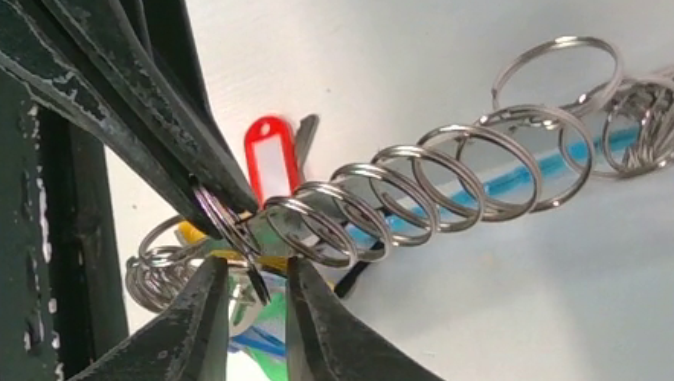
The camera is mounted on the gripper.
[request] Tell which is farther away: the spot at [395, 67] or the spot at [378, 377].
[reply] the spot at [395, 67]
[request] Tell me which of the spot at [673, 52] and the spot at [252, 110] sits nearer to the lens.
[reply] the spot at [673, 52]
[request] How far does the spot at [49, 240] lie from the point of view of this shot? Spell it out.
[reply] thirty-two centimetres
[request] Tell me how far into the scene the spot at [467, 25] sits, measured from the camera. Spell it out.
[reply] twenty-eight centimetres
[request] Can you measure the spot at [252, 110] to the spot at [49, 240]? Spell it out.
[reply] thirteen centimetres
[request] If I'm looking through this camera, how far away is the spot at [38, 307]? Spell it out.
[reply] thirty-one centimetres
